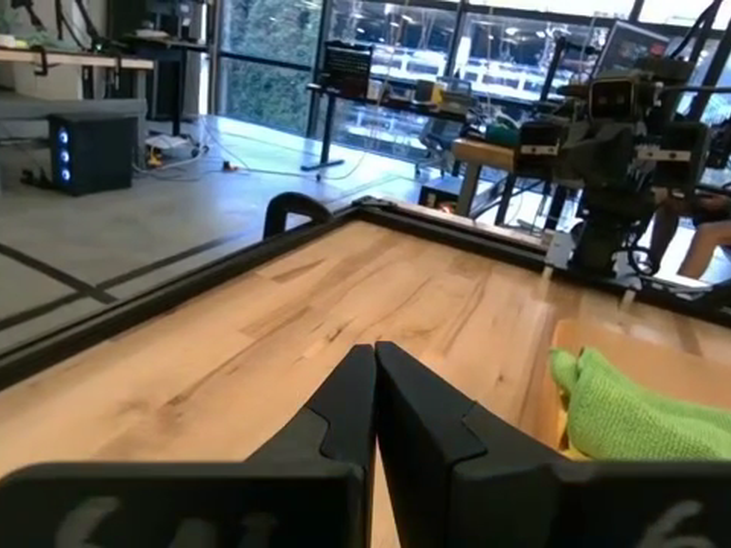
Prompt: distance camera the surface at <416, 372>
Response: The range from the camera to the surface at <416, 372> is 8.9 cm.

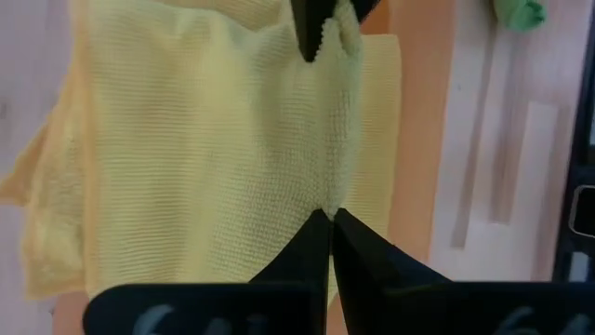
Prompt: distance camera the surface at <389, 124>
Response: The range from the camera to the surface at <389, 124> is 20.2 cm.

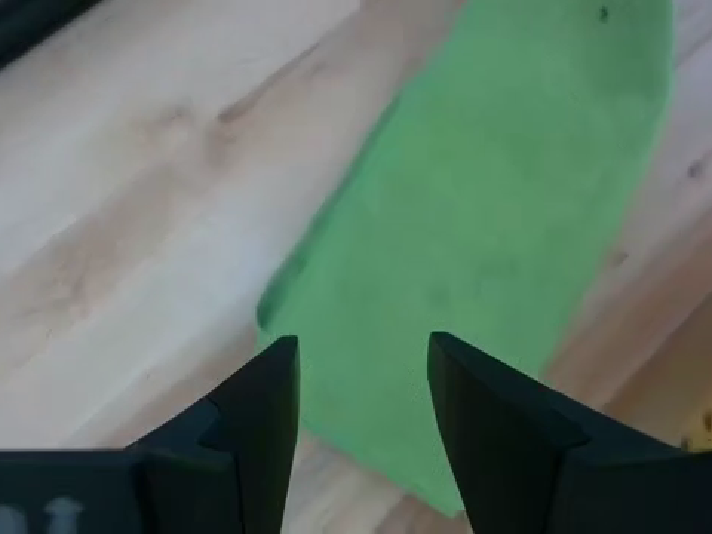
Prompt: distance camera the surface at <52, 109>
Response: The range from the camera to the surface at <52, 109> is 25.4 cm.

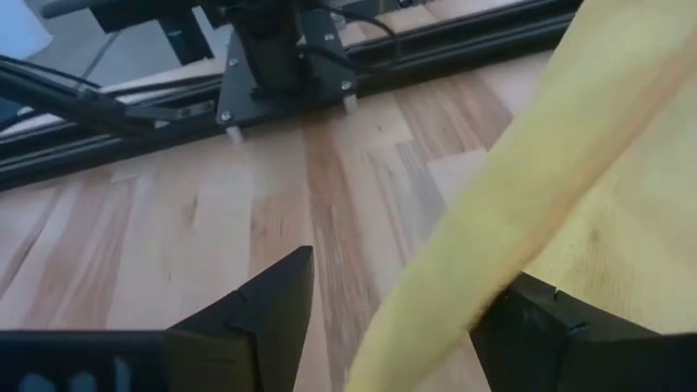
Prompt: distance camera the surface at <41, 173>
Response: The range from the camera to the surface at <41, 173> is 33.2 cm.

